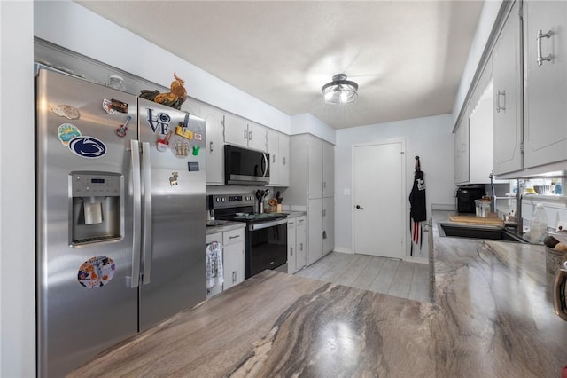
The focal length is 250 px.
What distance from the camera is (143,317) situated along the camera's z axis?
5.14 feet

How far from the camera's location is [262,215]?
323 cm

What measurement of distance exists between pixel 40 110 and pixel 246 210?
97.3 inches

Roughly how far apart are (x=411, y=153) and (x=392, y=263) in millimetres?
1877

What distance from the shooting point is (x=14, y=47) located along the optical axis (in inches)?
46.3

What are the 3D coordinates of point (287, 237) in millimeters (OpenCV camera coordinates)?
(55, 670, 3420)

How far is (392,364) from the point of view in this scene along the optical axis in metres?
0.51

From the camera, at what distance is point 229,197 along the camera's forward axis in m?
3.19

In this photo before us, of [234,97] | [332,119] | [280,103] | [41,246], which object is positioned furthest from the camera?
[332,119]

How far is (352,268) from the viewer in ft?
12.6

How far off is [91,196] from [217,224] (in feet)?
4.33

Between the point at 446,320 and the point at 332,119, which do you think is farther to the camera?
the point at 332,119

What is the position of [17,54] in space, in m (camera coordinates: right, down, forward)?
(-1.28, -0.64, 1.18)

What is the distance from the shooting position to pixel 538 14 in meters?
0.93

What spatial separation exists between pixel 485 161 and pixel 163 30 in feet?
10.2

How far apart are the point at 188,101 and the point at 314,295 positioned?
227cm

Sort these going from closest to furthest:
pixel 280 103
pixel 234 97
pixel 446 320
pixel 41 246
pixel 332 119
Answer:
pixel 446 320
pixel 41 246
pixel 234 97
pixel 280 103
pixel 332 119

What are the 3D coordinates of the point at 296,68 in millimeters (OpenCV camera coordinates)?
(128, -1198, 2459)

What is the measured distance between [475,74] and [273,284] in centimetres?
230

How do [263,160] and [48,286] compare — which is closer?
[48,286]

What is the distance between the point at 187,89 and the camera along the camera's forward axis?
2.39m

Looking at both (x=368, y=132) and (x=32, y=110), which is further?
(x=368, y=132)

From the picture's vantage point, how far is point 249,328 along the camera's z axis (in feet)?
2.09
